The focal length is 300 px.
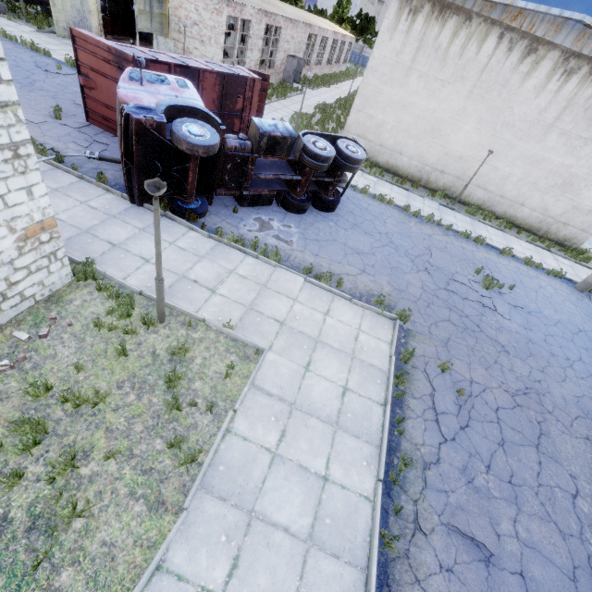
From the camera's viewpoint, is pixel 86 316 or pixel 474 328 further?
pixel 474 328

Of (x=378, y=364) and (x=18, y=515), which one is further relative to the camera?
(x=378, y=364)

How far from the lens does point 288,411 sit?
6145 millimetres

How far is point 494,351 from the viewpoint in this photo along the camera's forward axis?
9.48 metres

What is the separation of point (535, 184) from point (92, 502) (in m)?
23.3

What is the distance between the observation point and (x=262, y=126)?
30.1 feet

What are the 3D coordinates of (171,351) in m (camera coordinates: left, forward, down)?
(2.57, 6.12, 1.14)

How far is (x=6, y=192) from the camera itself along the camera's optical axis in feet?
15.8

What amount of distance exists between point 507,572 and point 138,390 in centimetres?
738

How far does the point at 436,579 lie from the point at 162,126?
441 inches

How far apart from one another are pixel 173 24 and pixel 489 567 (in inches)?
1134

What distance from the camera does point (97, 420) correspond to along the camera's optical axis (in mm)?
5074

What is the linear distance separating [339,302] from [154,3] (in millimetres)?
22177

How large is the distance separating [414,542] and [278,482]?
101 inches

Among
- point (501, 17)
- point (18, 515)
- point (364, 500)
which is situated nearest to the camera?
point (18, 515)

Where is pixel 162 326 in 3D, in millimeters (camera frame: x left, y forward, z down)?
(3023, 6695, 701)

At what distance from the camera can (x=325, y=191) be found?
41.5 ft

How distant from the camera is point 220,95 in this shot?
1282 cm

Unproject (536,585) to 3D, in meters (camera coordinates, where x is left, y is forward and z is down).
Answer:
(-4.24, 5.20, 5.08)

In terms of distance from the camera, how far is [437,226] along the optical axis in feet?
50.5

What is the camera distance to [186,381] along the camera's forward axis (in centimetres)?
598

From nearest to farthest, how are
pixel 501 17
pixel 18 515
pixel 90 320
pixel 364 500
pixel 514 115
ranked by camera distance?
pixel 18 515 < pixel 364 500 < pixel 90 320 < pixel 501 17 < pixel 514 115

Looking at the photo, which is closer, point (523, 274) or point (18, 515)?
point (18, 515)
